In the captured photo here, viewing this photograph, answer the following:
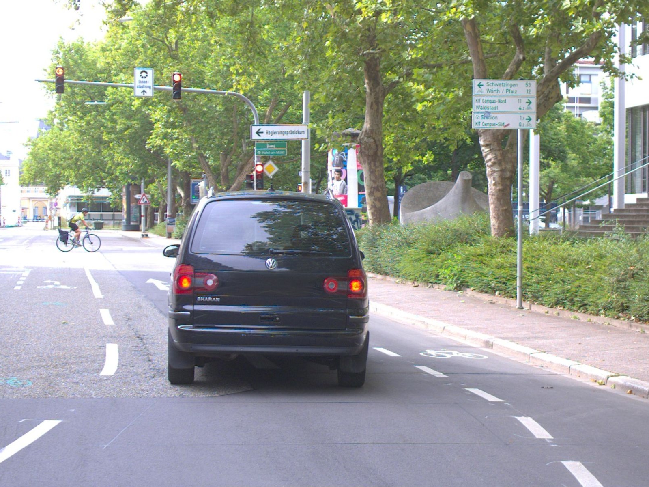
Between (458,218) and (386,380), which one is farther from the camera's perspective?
(458,218)

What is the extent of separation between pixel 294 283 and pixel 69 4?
79.5ft

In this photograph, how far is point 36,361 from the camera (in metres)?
14.0

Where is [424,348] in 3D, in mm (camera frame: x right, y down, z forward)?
(1198, 1249, 16597)

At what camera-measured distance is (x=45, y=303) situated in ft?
74.0

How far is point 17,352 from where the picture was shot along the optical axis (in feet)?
48.4

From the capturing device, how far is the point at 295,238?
11495 millimetres

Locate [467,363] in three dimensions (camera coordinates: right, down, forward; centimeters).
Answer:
(154, 129, 1504)

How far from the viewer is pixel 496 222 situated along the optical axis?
28.4 metres

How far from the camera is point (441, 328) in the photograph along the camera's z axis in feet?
65.1

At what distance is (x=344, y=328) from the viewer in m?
11.3

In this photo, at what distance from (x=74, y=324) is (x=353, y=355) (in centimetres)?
788

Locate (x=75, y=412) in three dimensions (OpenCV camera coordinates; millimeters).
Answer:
(-1877, 1265, 10461)

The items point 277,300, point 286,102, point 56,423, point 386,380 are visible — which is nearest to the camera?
point 56,423

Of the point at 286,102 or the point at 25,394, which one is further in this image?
the point at 286,102

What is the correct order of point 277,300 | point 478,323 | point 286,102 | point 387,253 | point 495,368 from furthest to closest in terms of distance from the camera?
point 286,102, point 387,253, point 478,323, point 495,368, point 277,300

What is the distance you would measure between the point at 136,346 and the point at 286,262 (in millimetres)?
5005

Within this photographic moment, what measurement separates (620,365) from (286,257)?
461cm

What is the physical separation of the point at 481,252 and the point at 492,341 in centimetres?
766

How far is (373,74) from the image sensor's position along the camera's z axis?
32712 mm

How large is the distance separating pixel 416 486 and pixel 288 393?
413 cm

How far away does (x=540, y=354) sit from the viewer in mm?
15577
